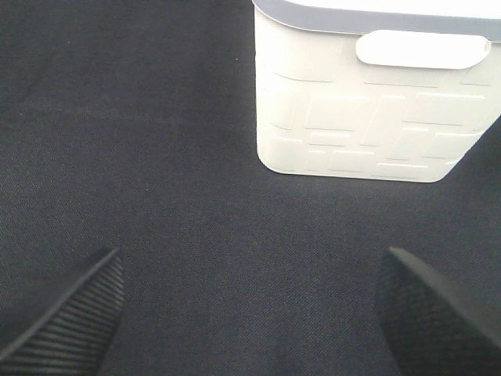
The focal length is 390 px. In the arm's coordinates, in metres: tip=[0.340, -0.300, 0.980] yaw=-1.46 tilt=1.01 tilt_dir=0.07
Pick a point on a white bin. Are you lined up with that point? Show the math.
White bin: pixel (369, 110)
Going straight down, the gripper lands: below the image
Gap right in the image ≈ 0.112 m
Gap up in the image ≈ 0.193 m
Image right, in the arm's axes = (cos(yaw), sin(yaw)) = (cos(-1.46), sin(-1.46)) = (0.111, -0.994)
Image up, in the arm's axes = (-sin(yaw), cos(yaw)) = (0.994, 0.111)
Move = gap right × image right + gap up × image up = 0.112 × (0.111, -0.994) + 0.193 × (0.994, 0.111) = (0.204, -0.090) m
Target = tip + move = (0.340, -0.300) + (0.204, -0.090) = (0.544, -0.390) m
Distance to move = √(0.204² + (-0.090)²) = 0.223 m
Lined up (within 0.02 m)? 0.223 ≥ 0.02, so no
